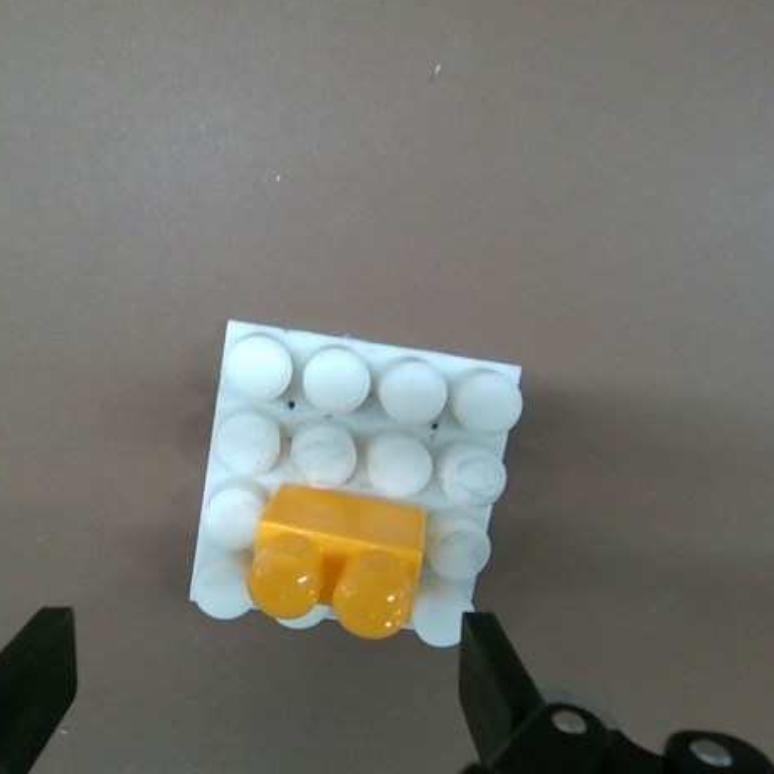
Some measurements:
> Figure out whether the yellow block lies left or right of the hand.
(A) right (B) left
A
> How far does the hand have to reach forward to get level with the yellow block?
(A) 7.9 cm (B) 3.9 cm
A
